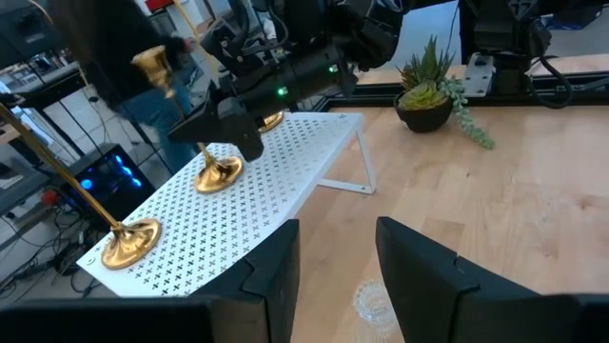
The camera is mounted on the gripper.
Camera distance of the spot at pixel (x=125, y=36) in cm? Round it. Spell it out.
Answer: Twenty-nine centimetres
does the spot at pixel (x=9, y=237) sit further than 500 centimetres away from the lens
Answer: Nope
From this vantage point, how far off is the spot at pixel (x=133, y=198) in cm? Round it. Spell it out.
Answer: Two hundred thirty-three centimetres
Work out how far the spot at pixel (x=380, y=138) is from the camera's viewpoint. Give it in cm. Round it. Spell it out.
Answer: Fifty-nine centimetres
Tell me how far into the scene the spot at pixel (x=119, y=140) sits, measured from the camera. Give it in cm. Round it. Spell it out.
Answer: Three hundred ten centimetres
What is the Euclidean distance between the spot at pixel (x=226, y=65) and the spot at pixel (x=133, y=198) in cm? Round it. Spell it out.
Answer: Two hundred forty centimetres
